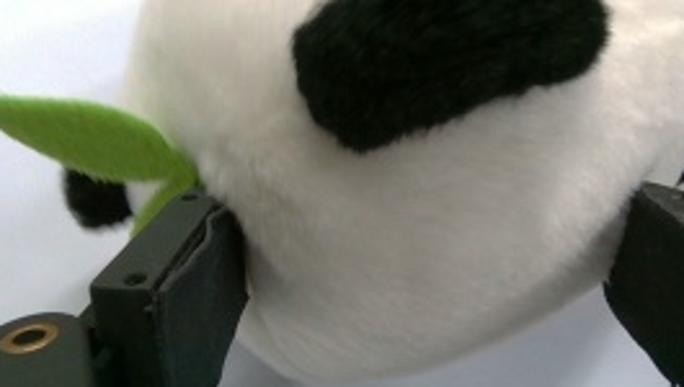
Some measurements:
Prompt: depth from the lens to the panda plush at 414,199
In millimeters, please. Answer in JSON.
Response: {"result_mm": 99}

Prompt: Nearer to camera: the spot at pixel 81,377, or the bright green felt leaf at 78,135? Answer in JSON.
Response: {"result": "spot at pixel 81,377"}

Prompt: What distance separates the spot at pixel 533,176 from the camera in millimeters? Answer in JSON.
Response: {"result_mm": 88}

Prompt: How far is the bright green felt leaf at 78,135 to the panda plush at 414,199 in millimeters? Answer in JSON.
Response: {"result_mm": 60}

